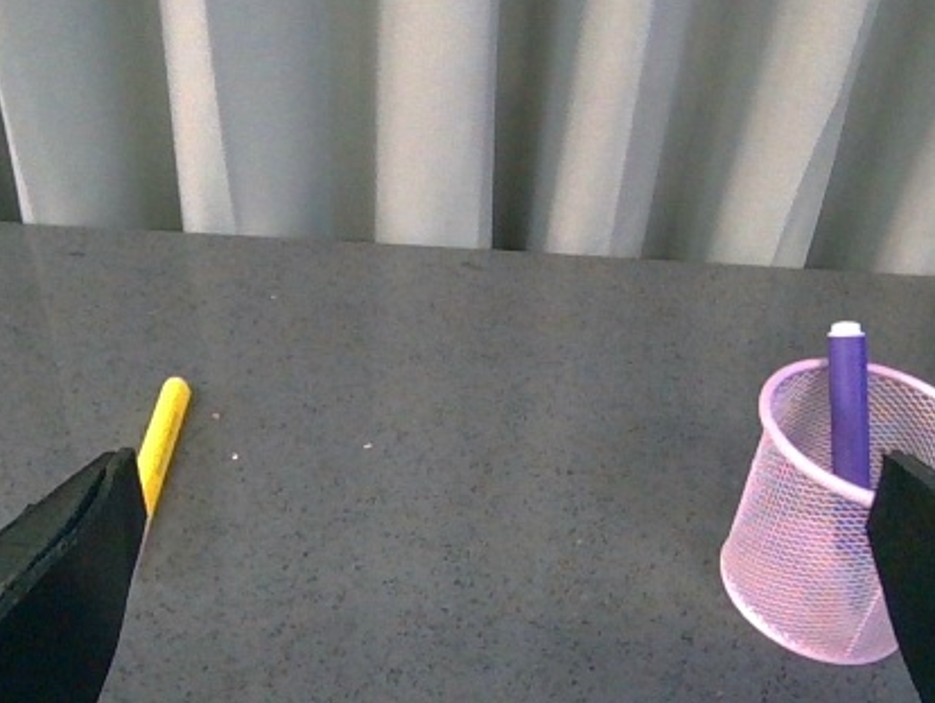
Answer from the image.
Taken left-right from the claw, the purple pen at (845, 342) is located 169 millimeters right.
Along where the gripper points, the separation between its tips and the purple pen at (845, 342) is 233 millimeters.
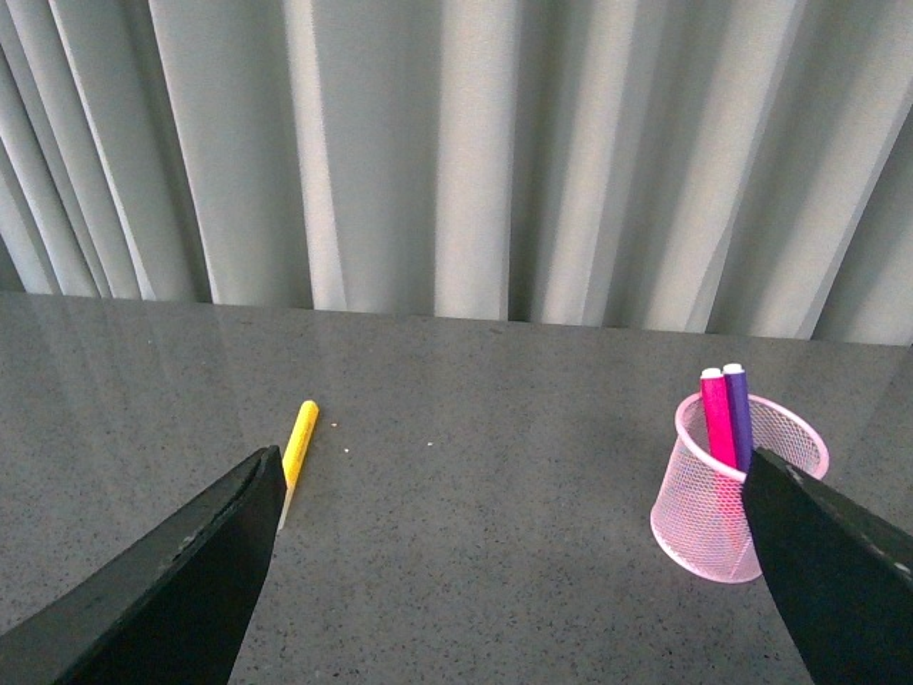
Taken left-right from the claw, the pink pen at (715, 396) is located 154 millimeters right.
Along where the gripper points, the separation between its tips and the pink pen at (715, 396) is 216 millimeters.
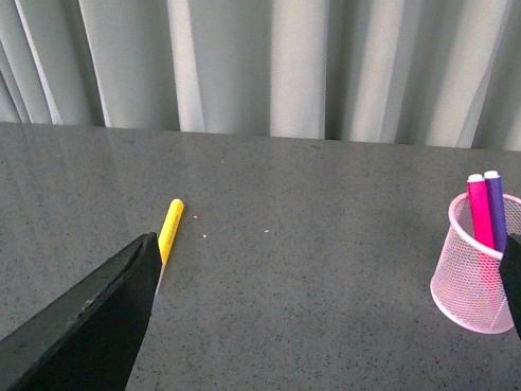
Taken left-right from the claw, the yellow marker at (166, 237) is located 136 millimeters left.
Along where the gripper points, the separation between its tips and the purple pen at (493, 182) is 220 millimeters.
